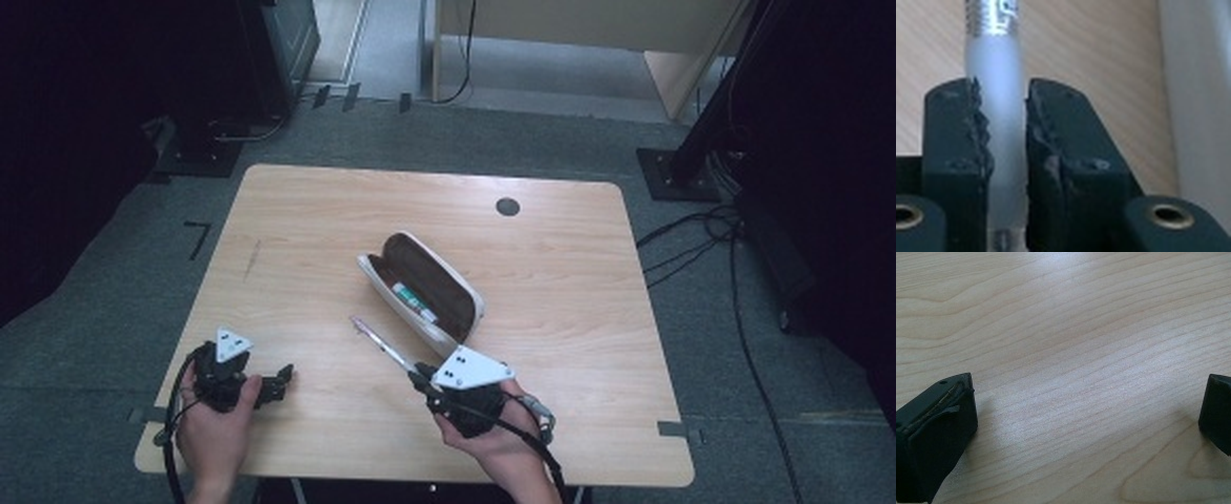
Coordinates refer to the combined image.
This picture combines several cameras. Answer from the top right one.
the depth at the spot at (959, 118)?
(A) 18 cm
(B) 9 cm
Answer:
(B) 9 cm
Please tell me whether the spot at (912, 86) or the spot at (933, 136) is farther from the camera.
(A) the spot at (933, 136)
(B) the spot at (912, 86)
Answer:
(B) the spot at (912, 86)
Estimate how far the spot at (912, 86) lies from the spot at (1006, 86) in the physical scene.
(A) 9 cm
(B) 31 cm
(C) 17 cm
(D) 57 cm
Answer:
(C) 17 cm
distance camera the spot at (949, 190)
(A) 3 cm
(B) 8 cm
(C) 5 cm
Answer:
(B) 8 cm
Distance of the spot at (1094, 167) from camera < 20 cm?
(A) No
(B) Yes
Answer:
(B) Yes
Work out how far the spot at (1125, 212) is from the camera's viewpoint.
(A) 8 cm
(B) 18 cm
(C) 5 cm
(D) 12 cm
Answer:
(A) 8 cm
